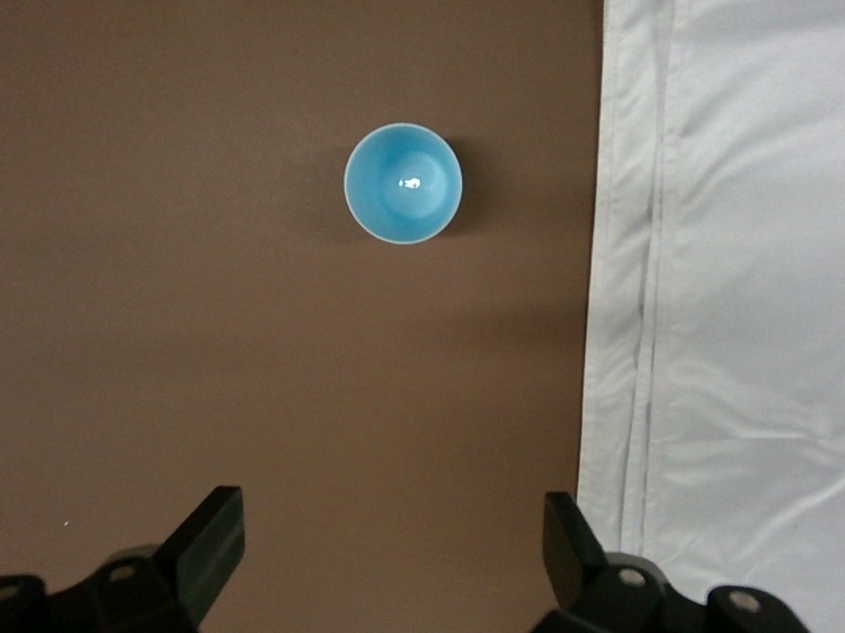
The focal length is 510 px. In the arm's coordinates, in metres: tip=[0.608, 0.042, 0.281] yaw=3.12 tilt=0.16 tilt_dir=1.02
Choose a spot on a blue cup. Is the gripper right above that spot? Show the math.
Blue cup: at (403, 183)
Where the gripper would land: (440, 324)
Offset right in the image ≈ -0.027 m
Offset up in the image ≈ 0.114 m
Image right, in the arm's axes = (cos(yaw), sin(yaw)) = (cos(3.12), sin(3.12)) = (-1.000, 0.022)
Image up, in the arm's axes = (-sin(yaw), cos(yaw)) = (-0.022, -1.000)
Move = offset right × image right + offset up × image up = -0.027 × (-1.000, 0.022) + 0.114 × (-0.022, -1.000) = (0.024, -0.115) m
New position = tip + move = (0.608, 0.042) + (0.024, -0.115) = (0.632, -0.073) m
Distance to move = √(0.024² + (-0.115)²) = 0.117 m
Lined up (within 0.02 m)? 0.117 ≥ 0.02, so no
